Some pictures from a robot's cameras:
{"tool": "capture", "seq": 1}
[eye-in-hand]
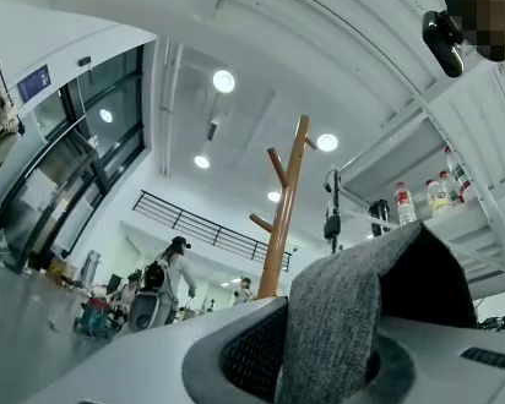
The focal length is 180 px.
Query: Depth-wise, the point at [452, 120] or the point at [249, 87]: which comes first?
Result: I'd say the point at [452, 120].
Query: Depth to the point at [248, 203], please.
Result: Around 21.8 feet.
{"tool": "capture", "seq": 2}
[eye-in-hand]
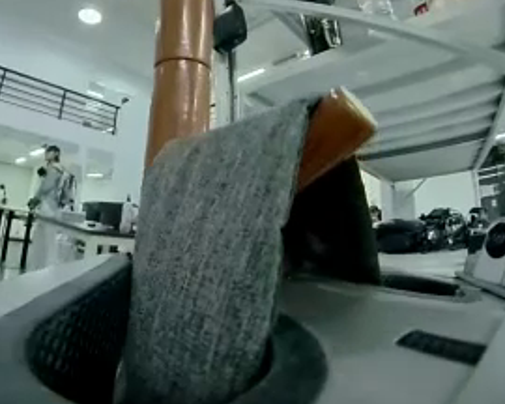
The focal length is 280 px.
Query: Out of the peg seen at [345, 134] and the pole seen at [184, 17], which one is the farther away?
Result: Probably the pole.
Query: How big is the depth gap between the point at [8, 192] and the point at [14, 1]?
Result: Something like 4.3 feet.
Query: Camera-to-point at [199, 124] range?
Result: That's 0.4 feet.
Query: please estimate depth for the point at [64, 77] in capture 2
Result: The camera is 14.1 feet from the point at [64, 77] in capture 2.
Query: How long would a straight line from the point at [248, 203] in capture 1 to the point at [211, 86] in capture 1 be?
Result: Close to 12.9 feet.
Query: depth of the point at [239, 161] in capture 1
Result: Its depth is about 17.6 feet.
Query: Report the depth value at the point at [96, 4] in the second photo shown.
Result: Roughly 12.2 feet from the viewpoint.
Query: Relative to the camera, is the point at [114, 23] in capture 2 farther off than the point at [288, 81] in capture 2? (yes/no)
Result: yes
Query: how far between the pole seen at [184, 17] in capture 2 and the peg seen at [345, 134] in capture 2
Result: About 0.3 feet.
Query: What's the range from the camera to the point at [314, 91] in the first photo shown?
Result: 4.1 feet or so.
